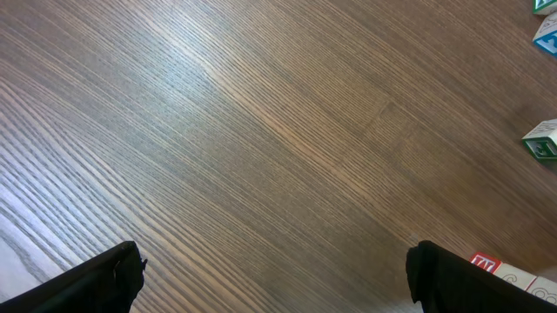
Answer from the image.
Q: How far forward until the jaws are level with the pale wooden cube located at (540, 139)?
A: The pale wooden cube located at (540, 139) is 18.1 centimetres ahead.
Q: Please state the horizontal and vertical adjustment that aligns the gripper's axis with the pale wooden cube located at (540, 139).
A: In the end effector's frame, pointing the fingers straight at the pale wooden cube located at (540, 139) calls for a shift of 25.3 centimetres to the right and 3.2 centimetres down.
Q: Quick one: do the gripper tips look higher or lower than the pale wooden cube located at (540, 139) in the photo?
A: In the photo, the gripper tips appear lower than the pale wooden cube located at (540, 139).
